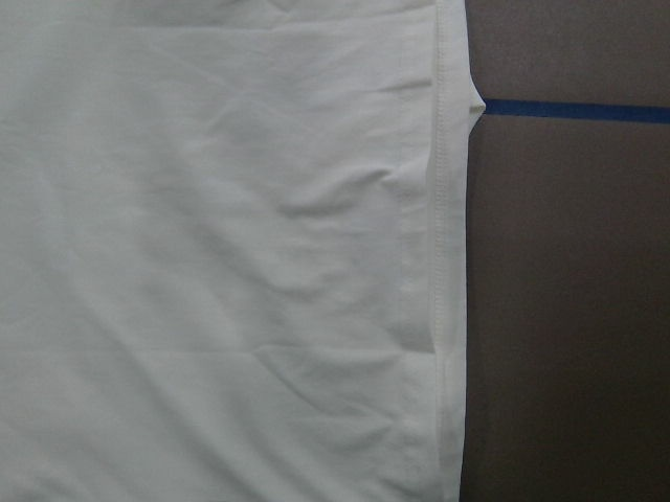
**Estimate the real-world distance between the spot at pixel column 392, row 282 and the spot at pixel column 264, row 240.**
8.4 centimetres.

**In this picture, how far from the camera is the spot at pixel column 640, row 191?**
29.0 centimetres.

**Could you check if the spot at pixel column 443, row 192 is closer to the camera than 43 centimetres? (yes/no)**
Yes.

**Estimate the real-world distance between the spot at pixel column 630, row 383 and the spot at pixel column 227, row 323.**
24.2 centimetres.

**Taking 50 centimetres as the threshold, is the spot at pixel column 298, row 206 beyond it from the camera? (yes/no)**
No.

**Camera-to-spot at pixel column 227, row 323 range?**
30.2 centimetres.

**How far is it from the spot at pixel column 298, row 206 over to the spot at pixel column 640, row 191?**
20.7 centimetres.

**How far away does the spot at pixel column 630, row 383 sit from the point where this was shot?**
28.0 centimetres.

